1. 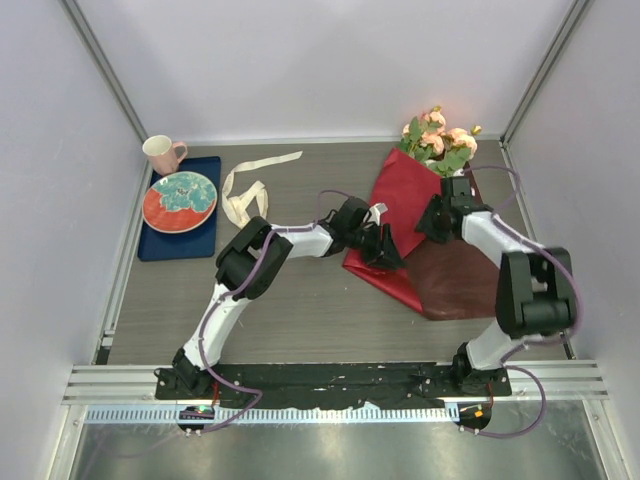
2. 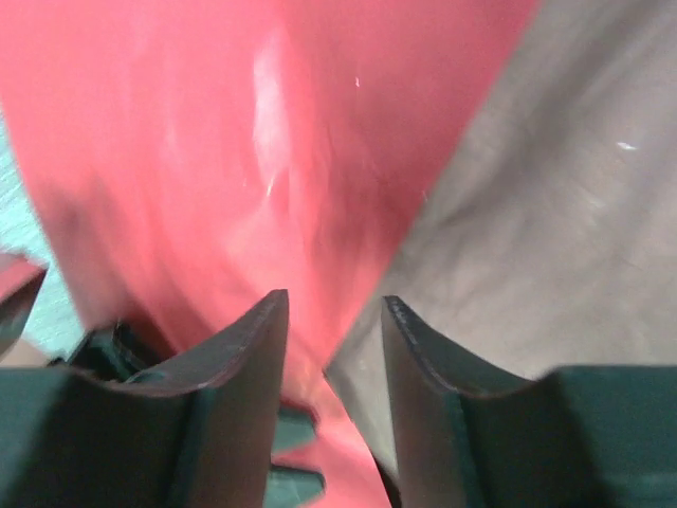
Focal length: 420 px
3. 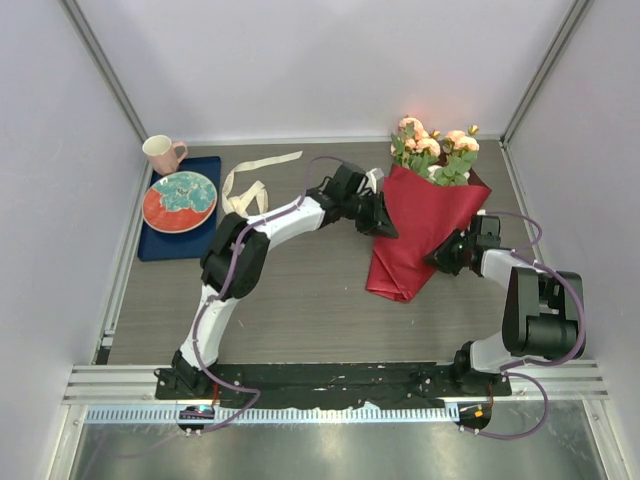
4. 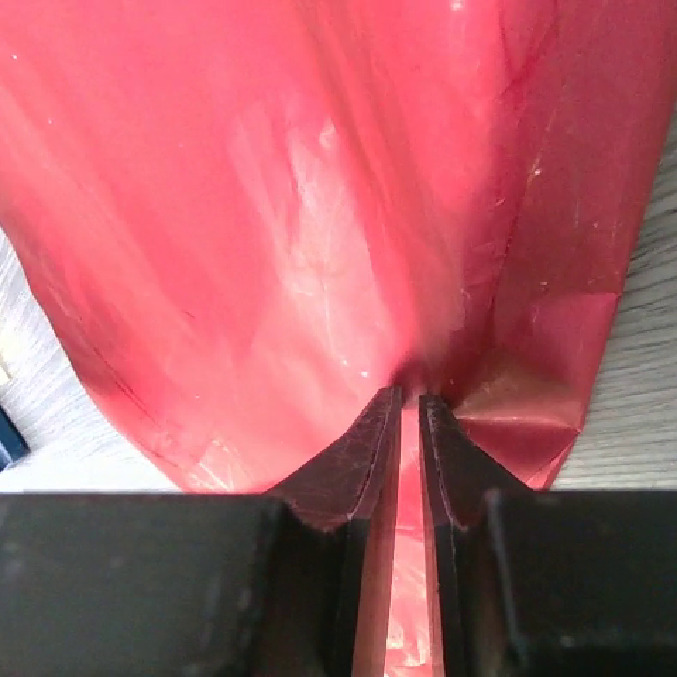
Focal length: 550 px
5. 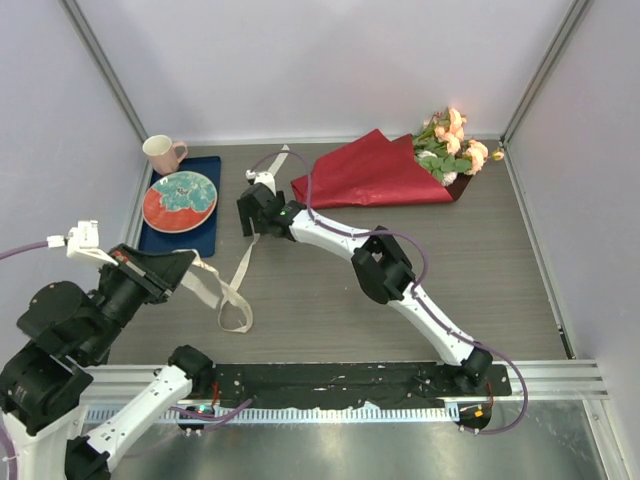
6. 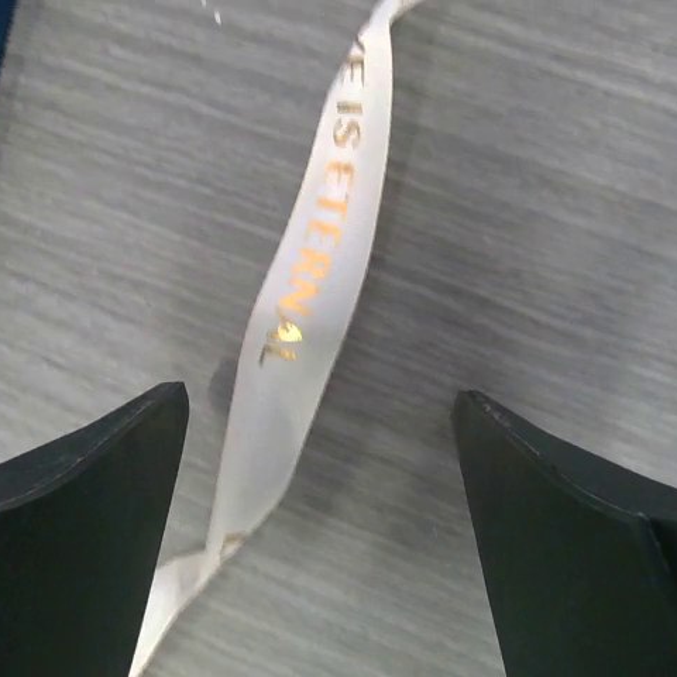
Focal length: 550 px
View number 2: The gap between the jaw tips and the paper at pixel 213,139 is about 103 mm.
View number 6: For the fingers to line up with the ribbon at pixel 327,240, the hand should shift 3 mm right.
